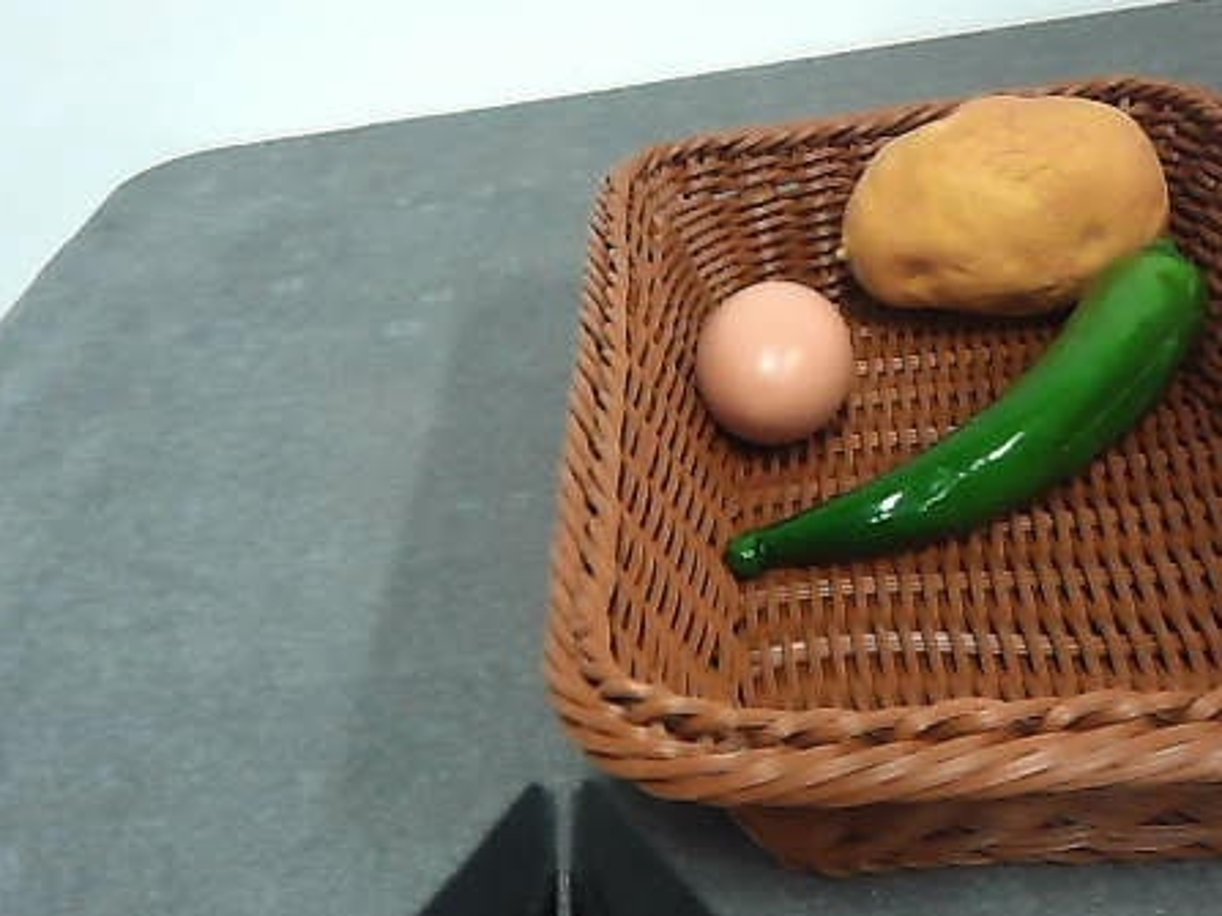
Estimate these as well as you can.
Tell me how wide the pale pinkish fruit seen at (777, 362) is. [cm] 4.0 cm
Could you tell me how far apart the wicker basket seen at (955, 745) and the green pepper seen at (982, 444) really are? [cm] 12.7 cm
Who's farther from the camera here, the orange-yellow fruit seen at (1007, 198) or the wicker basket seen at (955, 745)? the orange-yellow fruit
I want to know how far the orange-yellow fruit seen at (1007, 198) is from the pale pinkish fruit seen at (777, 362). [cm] 8.8 cm
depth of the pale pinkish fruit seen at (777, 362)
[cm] 33.0 cm
